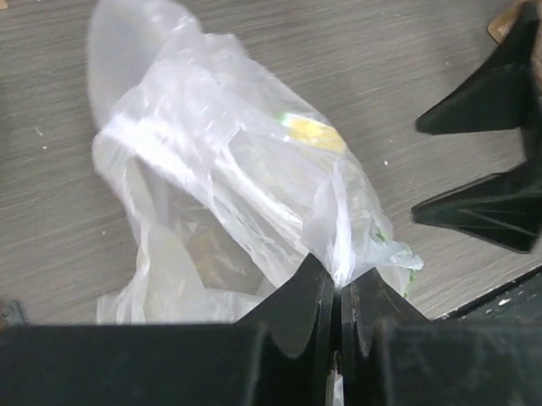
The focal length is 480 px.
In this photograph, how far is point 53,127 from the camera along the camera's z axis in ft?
1.678

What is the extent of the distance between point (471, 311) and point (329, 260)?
0.495m

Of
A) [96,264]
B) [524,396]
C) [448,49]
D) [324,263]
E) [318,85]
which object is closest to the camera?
[524,396]

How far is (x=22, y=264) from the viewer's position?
0.483 m

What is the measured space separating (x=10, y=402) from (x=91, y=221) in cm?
49.1

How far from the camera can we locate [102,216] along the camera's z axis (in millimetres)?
502

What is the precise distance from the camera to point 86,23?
541 mm

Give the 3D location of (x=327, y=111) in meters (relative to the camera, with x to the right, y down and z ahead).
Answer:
(0.068, -0.109, 0.564)

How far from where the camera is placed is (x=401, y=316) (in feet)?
0.275

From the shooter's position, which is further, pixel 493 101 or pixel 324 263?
pixel 493 101

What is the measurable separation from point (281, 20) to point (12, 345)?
23.20 inches

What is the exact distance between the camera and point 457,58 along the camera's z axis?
2.005 feet

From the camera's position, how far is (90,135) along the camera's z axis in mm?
517

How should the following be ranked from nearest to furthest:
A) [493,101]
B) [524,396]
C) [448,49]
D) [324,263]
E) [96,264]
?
[524,396]
[324,263]
[493,101]
[96,264]
[448,49]

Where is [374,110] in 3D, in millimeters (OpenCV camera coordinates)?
(128, -114, 575)

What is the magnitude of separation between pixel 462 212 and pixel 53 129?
1.341ft

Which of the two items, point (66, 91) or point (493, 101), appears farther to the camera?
point (66, 91)

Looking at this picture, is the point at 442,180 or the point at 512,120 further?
the point at 442,180

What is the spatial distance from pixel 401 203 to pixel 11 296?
1.327 ft

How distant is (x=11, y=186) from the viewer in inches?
19.48

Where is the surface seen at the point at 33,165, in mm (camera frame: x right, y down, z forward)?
(-226, -37, 502)

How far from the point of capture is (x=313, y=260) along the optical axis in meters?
0.120

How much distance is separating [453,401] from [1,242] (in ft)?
1.713
